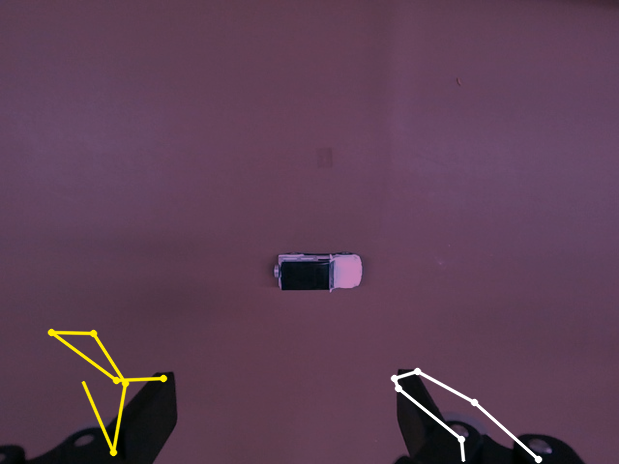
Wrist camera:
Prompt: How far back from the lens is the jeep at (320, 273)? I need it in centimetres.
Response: 54.3 centimeters

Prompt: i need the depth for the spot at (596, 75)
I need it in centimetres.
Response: 55.5 centimeters

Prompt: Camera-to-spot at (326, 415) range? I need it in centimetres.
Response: 62.3 centimeters

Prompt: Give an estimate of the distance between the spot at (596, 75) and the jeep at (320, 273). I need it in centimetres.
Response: 50.5 centimeters

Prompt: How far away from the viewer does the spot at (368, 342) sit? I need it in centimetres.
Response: 60.7 centimeters

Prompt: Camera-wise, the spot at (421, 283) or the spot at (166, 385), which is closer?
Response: the spot at (166, 385)

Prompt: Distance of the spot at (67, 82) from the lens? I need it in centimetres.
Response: 54.2 centimeters

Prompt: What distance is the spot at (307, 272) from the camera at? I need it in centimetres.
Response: 54.3 centimeters

